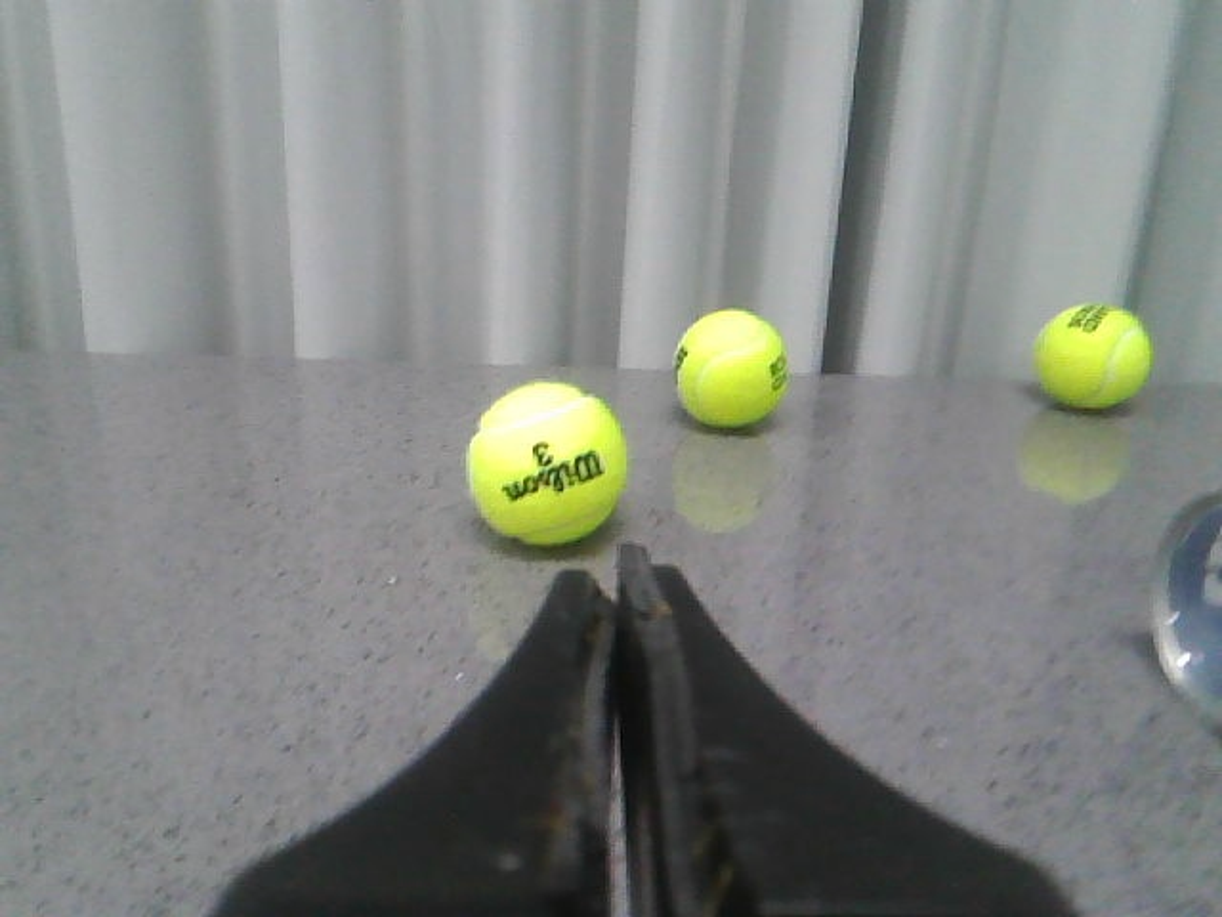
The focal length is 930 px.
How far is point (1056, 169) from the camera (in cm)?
65.4
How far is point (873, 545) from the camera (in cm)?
41.1
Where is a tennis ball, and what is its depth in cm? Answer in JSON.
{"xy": [548, 449], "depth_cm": 37.0}
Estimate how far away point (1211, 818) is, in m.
0.26
